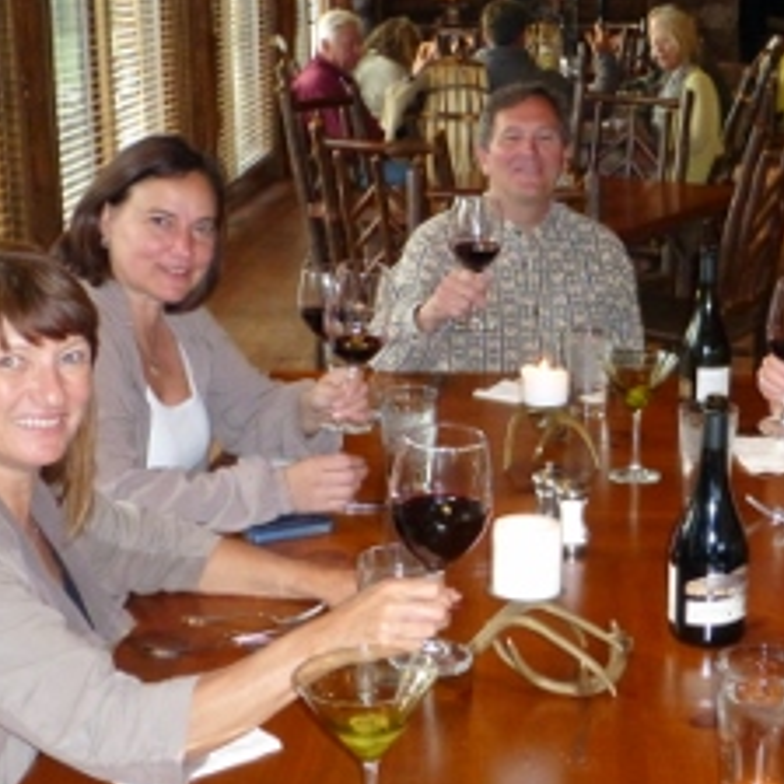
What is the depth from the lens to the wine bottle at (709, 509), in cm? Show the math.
Edge pixels: (709, 400), (709, 646)
True size parallel to the image plane: about 29.4 cm
Size in the image = 646 - 400 = 246 px
Focal length: about 1650 px
Depth = focal length * true size / size in the image = 1650 * 29.4 / 246 = 197.2 cm
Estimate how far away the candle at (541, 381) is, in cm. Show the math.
Edge pixels: (544, 358), (544, 409)
True size parallel to the image plane: about 8.1 cm
Size in the image = 409 - 358 = 51 px
Depth = focal length * true size / size in the image = 1650 * 8.1 / 51 = 262.1 cm
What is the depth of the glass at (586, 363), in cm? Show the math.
Edge pixels: (589, 327), (589, 408)
True size parallel to the image plane: about 14.0 cm
Size in the image = 408 - 327 = 81 px
Depth = focal length * true size / size in the image = 1650 * 14.0 / 81 = 285.2 cm
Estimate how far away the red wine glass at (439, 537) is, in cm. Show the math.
Edge pixels: (442, 422), (442, 675)
True size parallel to the image plane: about 26.2 cm
Size in the image = 675 - 422 = 253 px
Depth = focal length * true size / size in the image = 1650 * 26.2 / 253 = 170.9 cm
